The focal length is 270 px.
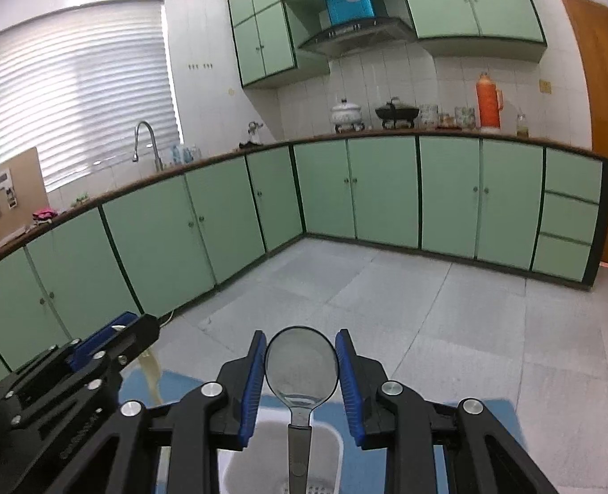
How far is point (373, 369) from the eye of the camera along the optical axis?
0.292 feet

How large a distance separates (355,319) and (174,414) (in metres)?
1.214

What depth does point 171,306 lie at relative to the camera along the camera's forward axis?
138.1cm

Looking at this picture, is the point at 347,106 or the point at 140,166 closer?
the point at 140,166

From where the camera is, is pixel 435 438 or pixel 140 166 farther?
pixel 140 166

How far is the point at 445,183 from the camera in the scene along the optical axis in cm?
136.2

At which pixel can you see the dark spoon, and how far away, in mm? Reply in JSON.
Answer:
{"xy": [301, 374], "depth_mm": 105}

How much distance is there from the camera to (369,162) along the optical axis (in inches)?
63.91

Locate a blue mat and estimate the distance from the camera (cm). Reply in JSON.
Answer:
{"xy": [372, 463], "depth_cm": 21.3}

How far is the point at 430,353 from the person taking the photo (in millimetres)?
928

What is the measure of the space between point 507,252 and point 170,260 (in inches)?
73.82

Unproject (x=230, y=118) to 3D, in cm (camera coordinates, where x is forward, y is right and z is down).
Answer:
(210.7, -61.7, -111.3)

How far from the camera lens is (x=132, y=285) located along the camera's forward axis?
1197 mm

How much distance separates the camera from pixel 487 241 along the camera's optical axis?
131.3 cm

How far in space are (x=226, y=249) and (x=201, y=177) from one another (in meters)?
0.463

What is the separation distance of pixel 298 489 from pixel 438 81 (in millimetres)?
2187

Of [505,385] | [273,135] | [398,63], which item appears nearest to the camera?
[505,385]

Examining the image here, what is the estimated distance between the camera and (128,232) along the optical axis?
114.6cm

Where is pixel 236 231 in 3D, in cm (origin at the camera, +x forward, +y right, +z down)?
(167.5, -42.2, -10.0)
